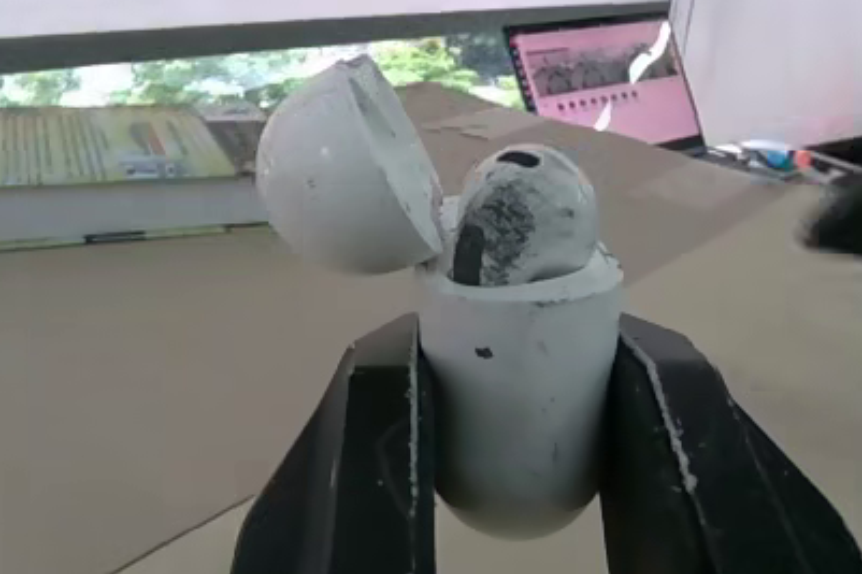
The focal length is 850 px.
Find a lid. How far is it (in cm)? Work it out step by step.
Position in the image: (347, 181)
Opposite edges: (300, 89), (390, 270)
Size in pixels = sqrt((390 - 300)**2 + (270 - 89)**2) = 202 px
Actual size ~ 1.9 cm
Depth = focal length * actual size / size in pixels = 850 * 1.9 / 202 = 8.0 cm
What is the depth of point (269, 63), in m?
0.843
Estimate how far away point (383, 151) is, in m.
0.078
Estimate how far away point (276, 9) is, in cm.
82.1
